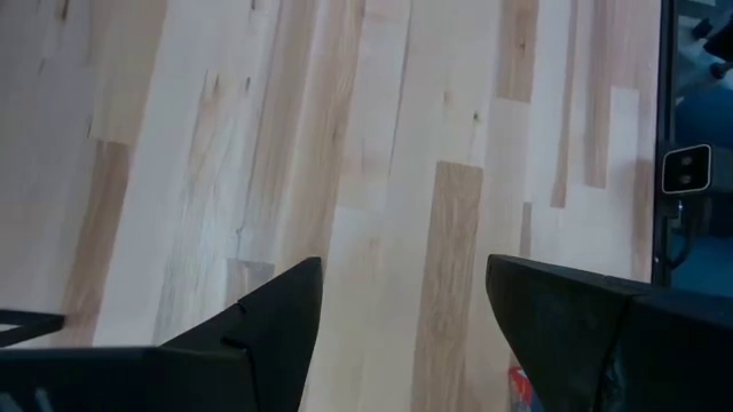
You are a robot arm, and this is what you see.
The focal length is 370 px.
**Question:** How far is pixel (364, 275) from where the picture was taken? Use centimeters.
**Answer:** About 33.0 centimeters

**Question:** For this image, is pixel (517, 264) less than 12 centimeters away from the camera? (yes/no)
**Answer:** Yes

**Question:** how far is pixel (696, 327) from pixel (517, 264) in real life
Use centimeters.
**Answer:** About 4.4 centimeters

